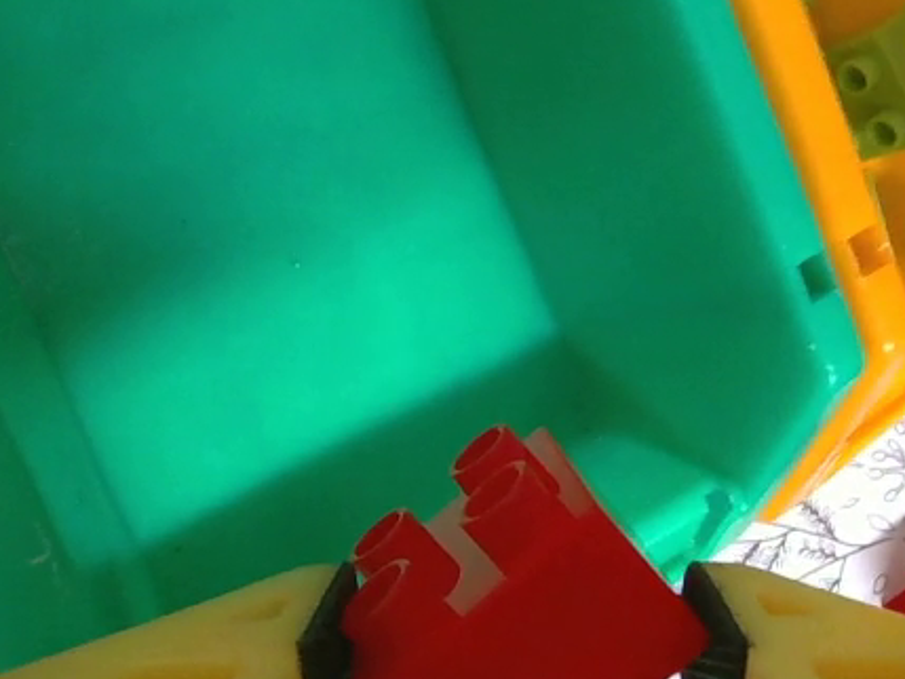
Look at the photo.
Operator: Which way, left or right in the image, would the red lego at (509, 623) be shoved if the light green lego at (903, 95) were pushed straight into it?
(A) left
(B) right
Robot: (A)
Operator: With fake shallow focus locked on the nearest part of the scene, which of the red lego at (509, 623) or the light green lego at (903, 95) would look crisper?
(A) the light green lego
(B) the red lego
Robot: (B)
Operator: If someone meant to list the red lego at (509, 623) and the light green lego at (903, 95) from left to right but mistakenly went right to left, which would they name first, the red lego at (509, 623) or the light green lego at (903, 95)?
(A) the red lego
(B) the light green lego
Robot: (B)
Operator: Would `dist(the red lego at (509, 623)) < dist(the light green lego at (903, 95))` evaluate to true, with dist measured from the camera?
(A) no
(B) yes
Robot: (B)
